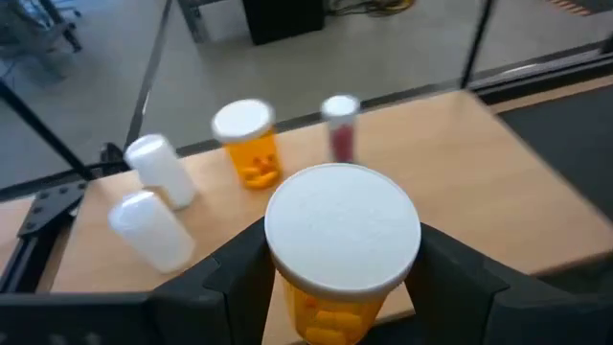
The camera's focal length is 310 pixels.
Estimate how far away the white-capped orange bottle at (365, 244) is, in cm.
8.9
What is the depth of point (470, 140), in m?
0.282
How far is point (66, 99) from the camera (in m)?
2.263
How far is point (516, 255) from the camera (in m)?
0.208
